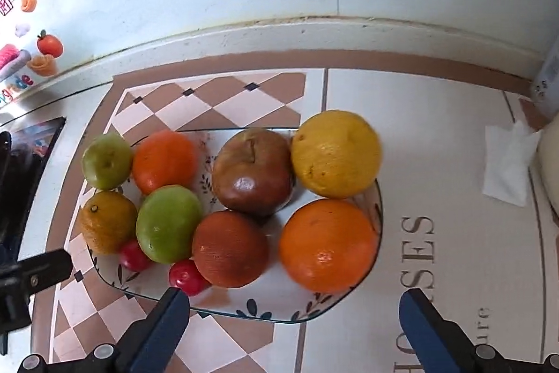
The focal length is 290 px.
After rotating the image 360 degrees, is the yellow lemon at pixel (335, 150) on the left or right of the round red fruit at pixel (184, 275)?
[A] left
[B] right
B
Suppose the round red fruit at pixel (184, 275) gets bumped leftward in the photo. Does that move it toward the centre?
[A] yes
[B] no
B
